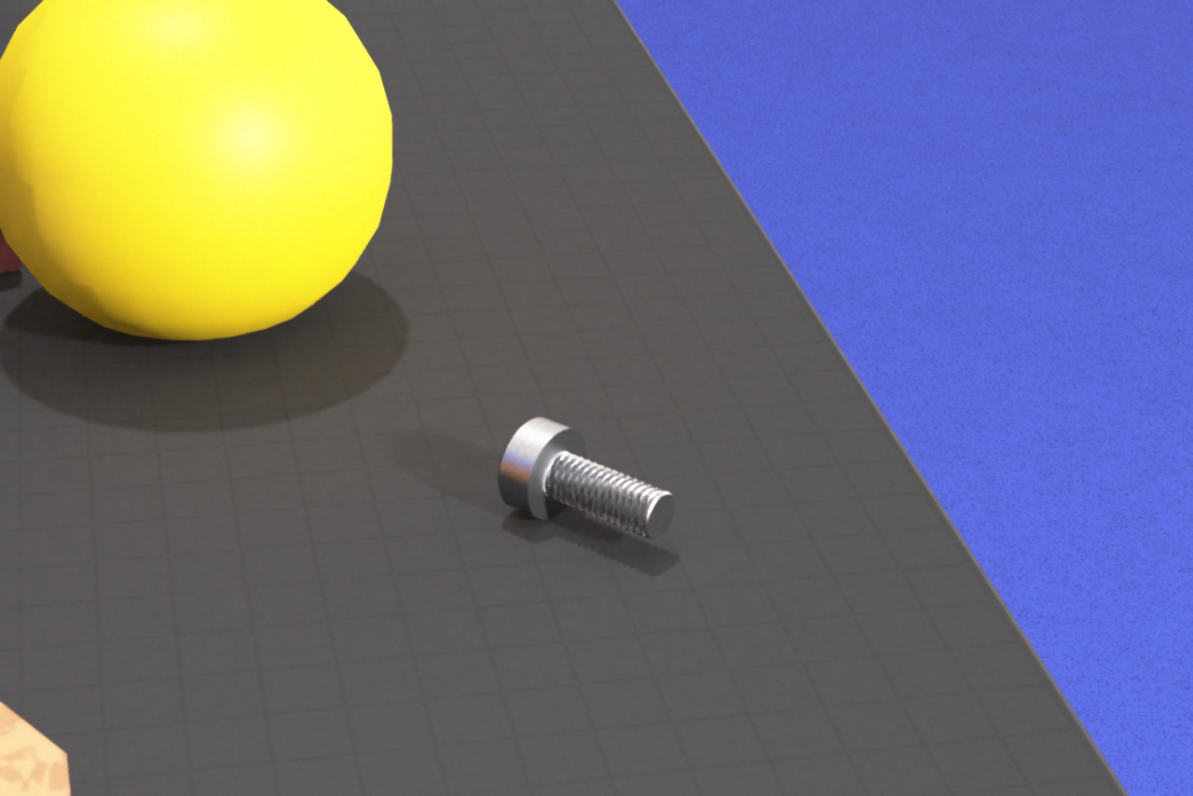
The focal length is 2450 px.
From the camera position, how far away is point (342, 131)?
41.6 centimetres

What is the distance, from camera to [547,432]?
1.261 feet

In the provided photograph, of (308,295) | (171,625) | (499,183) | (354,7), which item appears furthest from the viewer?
(354,7)

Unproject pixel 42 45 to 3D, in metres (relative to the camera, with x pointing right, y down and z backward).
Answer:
(-0.093, -0.059, -0.411)

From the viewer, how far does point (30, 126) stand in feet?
1.34

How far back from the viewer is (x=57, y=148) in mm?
405

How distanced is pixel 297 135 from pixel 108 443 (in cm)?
6.0

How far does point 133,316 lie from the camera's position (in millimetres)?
419

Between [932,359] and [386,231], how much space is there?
199.8 cm

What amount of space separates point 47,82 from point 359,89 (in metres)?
0.05

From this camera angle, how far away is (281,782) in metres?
0.33

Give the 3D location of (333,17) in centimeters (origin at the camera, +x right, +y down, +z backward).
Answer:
(-4.6, -6.6, -42.7)

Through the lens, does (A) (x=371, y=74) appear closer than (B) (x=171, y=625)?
No

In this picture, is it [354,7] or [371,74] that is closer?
[371,74]

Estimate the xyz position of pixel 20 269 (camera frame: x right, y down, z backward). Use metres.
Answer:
(-0.110, -0.024, -0.467)

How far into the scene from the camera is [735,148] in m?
2.92

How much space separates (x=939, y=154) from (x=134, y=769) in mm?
2661

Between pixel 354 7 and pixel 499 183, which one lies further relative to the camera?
pixel 354 7

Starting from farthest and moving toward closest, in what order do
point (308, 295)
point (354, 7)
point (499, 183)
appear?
point (354, 7) > point (499, 183) > point (308, 295)

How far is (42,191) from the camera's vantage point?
408mm

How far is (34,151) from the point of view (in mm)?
407

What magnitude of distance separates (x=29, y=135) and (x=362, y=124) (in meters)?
0.06

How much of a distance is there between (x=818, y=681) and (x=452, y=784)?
5.7 cm
